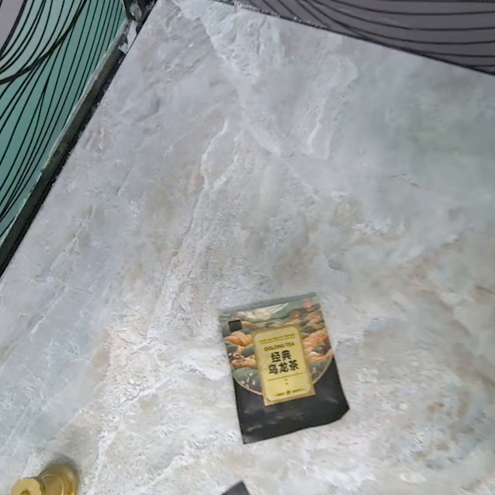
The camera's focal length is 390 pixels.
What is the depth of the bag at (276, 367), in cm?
28.9
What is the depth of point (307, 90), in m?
0.379
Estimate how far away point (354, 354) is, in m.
0.294
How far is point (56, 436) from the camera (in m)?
0.278
